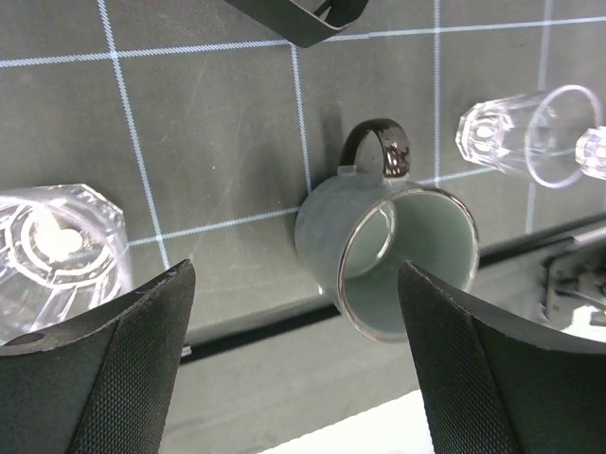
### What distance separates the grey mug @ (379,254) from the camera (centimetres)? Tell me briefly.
Looks like 29.4 centimeters.

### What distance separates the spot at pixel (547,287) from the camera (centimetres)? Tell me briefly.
Looks like 36.6 centimeters.

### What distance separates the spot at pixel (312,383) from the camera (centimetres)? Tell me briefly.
Looks like 30.6 centimeters.

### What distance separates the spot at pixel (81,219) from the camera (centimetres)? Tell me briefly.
Looks like 17.2 centimeters.

